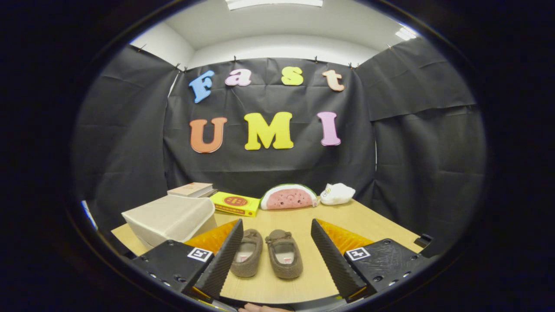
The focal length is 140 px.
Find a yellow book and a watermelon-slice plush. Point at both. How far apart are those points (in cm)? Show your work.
Yellow book: pixel (230, 203), depth ≈ 63.0 cm
Watermelon-slice plush: pixel (286, 196), depth ≈ 68.0 cm
Offset in the image plane ≈ 28.0 cm
Depth offset = 68.0 − 63.0 = 5.0 cm
Distance = √(offset in the image plane² + depth offset²) = √(28.0² + 5.0²) = 28.4 cm
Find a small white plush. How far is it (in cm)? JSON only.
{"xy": [338, 193], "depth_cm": 66.6}
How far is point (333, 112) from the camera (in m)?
1.015
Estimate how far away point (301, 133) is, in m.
1.024
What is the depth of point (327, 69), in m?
1.032
